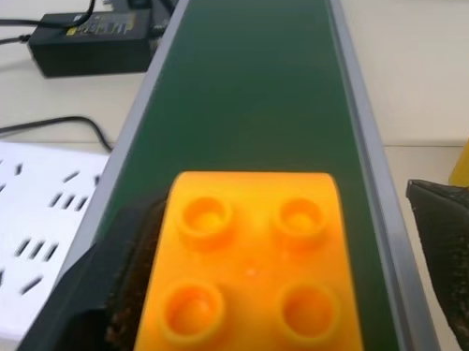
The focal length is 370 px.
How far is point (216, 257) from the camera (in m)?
0.069
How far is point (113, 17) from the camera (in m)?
0.307
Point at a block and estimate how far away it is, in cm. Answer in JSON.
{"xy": [251, 281], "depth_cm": 6.5}
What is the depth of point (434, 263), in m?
0.089
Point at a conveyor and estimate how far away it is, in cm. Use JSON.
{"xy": [251, 74], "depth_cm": 16.5}
